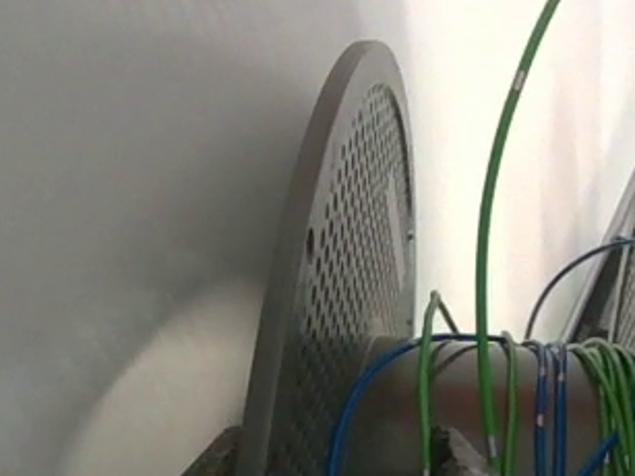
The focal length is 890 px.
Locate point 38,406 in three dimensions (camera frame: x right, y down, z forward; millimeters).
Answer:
(-47, 29, 149)

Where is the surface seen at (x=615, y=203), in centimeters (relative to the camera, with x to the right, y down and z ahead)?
(17.8, -2.0, 52.9)

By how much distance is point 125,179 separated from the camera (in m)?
0.16

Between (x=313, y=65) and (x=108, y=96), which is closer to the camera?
(x=108, y=96)

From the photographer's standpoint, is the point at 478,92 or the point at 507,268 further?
the point at 507,268

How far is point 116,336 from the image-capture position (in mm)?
164

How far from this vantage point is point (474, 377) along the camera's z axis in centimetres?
16.9

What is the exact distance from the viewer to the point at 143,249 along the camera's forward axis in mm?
168

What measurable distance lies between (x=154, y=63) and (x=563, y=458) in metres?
0.10

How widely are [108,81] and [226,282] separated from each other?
54 mm

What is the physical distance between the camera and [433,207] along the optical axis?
283 mm

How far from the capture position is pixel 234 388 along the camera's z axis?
20.0 centimetres

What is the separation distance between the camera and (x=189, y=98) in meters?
0.17

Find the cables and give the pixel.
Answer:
(605, 429)

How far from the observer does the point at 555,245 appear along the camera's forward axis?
0.42 meters

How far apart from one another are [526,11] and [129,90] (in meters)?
0.21

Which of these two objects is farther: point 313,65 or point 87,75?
point 313,65

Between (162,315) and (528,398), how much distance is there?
74mm
